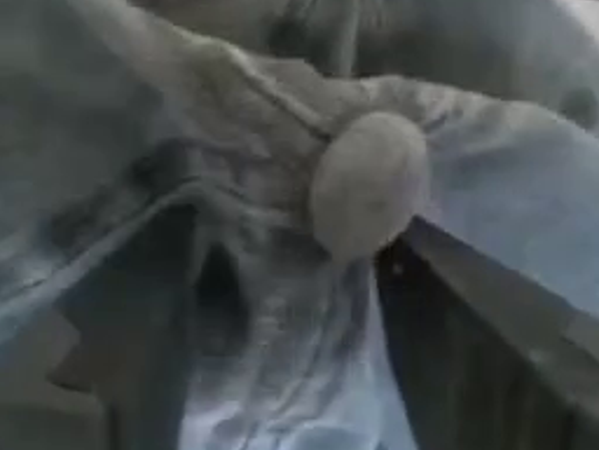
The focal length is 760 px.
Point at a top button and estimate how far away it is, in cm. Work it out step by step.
Location: (366, 183)
Edge pixels: (316, 238), (420, 134)
Apparent size = sqrt((420 - 316)^2 + (238 - 134)^2) = 147 px
True size: about 1.8 cm
Distance = focal length * true size / apparent size = 760 * 1.8 / 147 = 9.3 cm
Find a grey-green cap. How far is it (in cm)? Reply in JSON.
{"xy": [155, 108], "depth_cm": 9.7}
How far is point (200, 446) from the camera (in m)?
0.10
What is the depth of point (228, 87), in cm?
9.6
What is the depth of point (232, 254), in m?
0.10
